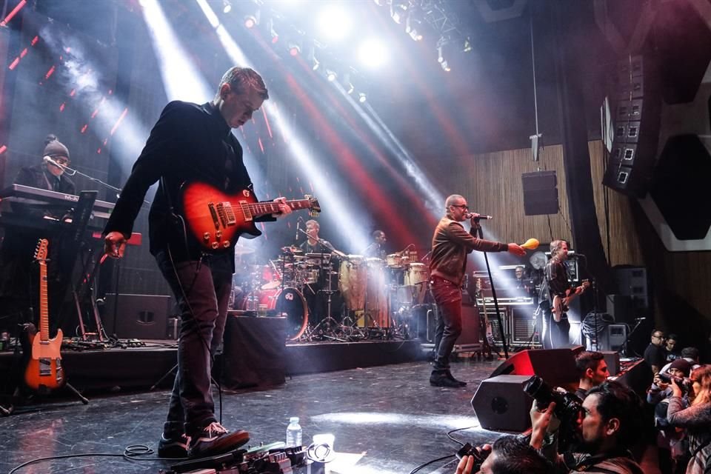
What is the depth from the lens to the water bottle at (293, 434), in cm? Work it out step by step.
Opposite edges: (294, 416), (293, 447)
True size parallel to the image plane ≈ 16.1 cm
Apparent size = √((294 − 293)² + (447 − 416)²) = 31 px
Focal length ≈ 510 px
Distance = focal length × true size ÷ apparent size = 510 × 16.1 ÷ 31 = 264.9 cm
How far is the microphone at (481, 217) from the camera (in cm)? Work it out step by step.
Opposite edges: (466, 214), (491, 219)
True size parallel to the image plane ≈ 23.3 cm
Apparent size = √((491 − 466)² + (219 − 214)²) = 25 px
Distance = focal length × true size ÷ apparent size = 510 × 23.3 ÷ 25 = 475.3 cm
